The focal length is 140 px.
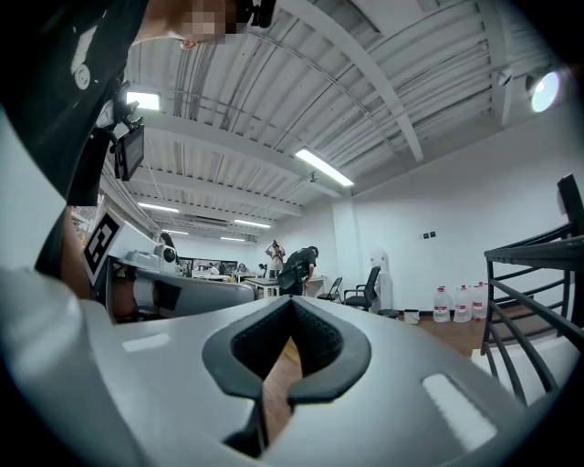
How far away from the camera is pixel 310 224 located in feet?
13.575

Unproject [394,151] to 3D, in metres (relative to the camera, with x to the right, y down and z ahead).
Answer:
(2.003, -1.523, 2.087)

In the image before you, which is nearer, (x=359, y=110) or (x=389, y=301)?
(x=359, y=110)

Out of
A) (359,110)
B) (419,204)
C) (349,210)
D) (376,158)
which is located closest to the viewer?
(359,110)

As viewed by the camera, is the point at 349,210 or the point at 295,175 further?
the point at 349,210

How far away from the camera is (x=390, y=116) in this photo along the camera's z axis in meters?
1.411

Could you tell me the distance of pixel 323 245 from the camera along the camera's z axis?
144.27 inches

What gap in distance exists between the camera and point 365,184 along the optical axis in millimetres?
2825

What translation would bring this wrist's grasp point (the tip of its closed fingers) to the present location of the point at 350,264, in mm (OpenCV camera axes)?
(1287, 661, 2666)

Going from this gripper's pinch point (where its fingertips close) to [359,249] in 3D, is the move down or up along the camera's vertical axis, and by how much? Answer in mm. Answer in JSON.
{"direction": "down", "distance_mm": 351}

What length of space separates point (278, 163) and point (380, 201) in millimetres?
2152

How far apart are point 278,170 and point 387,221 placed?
7.476 ft

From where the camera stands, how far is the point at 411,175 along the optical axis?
2.026 metres

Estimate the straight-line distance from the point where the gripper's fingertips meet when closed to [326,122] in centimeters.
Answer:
236.5

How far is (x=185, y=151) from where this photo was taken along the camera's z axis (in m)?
2.067

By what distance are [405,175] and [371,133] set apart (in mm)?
1082

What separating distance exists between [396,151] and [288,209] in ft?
10.187

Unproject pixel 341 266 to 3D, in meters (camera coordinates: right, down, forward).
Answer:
(1.137, 0.810, 2.935)

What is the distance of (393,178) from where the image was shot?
7.583 ft

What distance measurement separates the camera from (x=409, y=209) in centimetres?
206.1

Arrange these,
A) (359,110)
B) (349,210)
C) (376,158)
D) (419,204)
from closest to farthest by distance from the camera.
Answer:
(359,110)
(419,204)
(376,158)
(349,210)

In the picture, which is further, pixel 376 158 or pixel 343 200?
pixel 343 200

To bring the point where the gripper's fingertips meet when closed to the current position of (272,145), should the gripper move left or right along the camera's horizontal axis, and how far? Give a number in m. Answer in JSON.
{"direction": "left", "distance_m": 0.310}

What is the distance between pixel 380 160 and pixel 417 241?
1721 millimetres

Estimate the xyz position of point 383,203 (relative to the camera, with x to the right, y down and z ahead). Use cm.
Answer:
(188.6, -54.5, 247.9)

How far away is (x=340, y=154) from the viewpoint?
232.6 cm

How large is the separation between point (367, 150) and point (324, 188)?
1.136 metres
